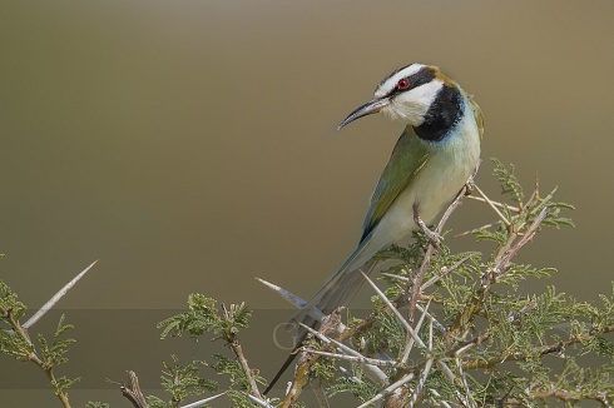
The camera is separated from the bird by 80.5 cm.
